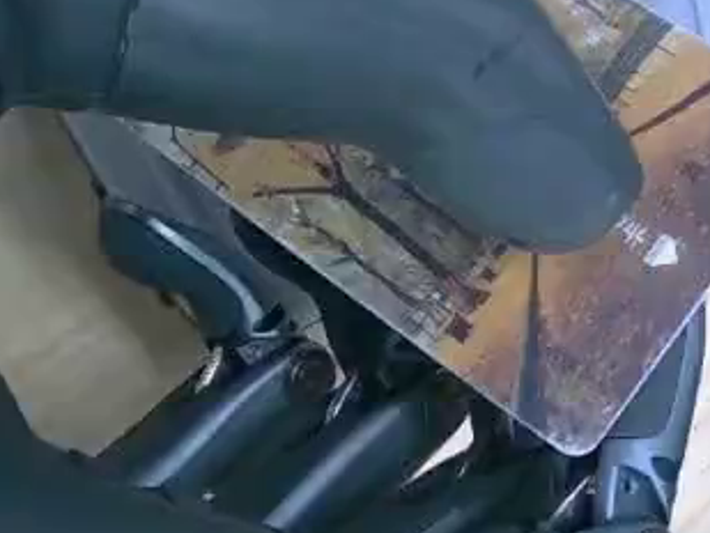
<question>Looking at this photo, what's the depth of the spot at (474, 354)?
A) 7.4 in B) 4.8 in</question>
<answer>B) 4.8 in</answer>
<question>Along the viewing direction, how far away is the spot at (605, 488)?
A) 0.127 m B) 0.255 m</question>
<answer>A) 0.127 m</answer>
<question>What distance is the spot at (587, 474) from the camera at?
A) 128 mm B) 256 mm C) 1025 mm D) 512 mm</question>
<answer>A) 128 mm</answer>
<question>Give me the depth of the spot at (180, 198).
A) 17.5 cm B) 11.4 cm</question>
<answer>A) 17.5 cm</answer>
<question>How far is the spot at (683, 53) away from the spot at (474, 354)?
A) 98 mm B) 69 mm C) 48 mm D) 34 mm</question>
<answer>C) 48 mm</answer>
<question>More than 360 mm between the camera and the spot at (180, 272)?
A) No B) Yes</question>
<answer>A) No</answer>
